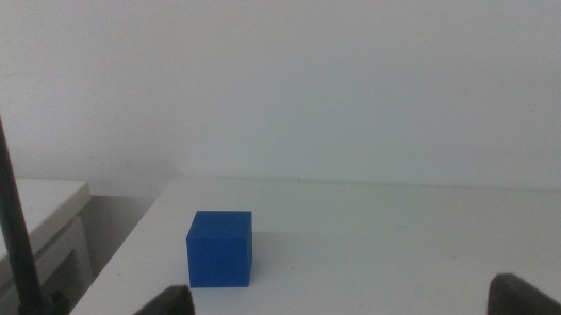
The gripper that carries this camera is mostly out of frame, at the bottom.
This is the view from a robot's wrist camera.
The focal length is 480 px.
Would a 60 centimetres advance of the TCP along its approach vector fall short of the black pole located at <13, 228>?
no
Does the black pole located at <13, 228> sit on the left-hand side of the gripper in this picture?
yes
